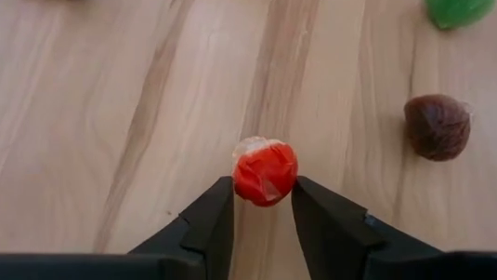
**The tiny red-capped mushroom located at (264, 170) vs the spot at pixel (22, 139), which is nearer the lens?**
The tiny red-capped mushroom located at (264, 170) is the nearer one.

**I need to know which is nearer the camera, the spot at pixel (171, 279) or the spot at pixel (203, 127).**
The spot at pixel (171, 279) is closer.

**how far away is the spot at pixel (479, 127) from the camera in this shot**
Its depth is about 0.141 m.

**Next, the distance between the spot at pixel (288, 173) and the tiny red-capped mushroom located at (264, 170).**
Roughly 0.008 m.

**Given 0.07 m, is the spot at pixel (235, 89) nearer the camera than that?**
No

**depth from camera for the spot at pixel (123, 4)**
It's 0.142 m away.

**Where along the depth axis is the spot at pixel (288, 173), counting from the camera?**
About 0.098 m.

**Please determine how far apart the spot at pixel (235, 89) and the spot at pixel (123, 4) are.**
The distance is about 0.070 m.

